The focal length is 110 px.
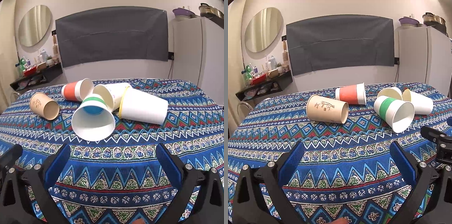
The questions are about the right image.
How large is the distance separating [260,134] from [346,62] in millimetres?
990

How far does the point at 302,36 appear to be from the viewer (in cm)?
81.9

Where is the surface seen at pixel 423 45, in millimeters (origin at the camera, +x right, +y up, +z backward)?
(707, 577, -557)

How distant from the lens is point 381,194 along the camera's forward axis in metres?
0.110

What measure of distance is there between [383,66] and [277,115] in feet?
3.719

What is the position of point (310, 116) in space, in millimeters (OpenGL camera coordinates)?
(-71, -11, -248)

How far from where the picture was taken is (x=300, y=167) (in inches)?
6.54

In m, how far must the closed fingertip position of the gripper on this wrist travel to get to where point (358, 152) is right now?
0.072

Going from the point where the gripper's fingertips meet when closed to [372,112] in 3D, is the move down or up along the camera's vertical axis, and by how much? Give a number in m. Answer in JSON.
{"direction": "up", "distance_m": 0.033}

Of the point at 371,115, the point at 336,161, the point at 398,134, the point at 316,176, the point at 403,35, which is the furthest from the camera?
the point at 403,35

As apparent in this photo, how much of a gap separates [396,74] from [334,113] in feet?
3.927

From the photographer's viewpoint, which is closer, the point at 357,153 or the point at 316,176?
the point at 316,176

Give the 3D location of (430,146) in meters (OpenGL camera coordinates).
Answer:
(0.195, -0.075, -0.159)

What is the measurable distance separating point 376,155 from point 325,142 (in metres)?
0.107

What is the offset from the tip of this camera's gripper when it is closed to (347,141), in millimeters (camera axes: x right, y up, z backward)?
(7, -25, -82)

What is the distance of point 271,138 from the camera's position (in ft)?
0.761

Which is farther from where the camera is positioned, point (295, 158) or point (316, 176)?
point (316, 176)

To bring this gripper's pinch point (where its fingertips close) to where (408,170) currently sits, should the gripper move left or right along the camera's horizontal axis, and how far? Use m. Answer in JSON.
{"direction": "right", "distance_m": 0.045}

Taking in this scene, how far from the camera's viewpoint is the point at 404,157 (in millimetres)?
73

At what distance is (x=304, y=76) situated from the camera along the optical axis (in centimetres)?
104.6

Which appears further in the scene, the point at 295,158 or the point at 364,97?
the point at 364,97

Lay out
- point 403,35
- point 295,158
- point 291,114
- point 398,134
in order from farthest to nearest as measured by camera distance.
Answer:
point 403,35, point 291,114, point 398,134, point 295,158

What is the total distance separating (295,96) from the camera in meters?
0.468

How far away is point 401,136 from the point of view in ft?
0.669

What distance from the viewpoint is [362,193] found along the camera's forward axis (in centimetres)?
11.8

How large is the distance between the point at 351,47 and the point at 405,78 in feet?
2.215

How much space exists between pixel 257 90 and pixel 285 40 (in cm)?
58.9
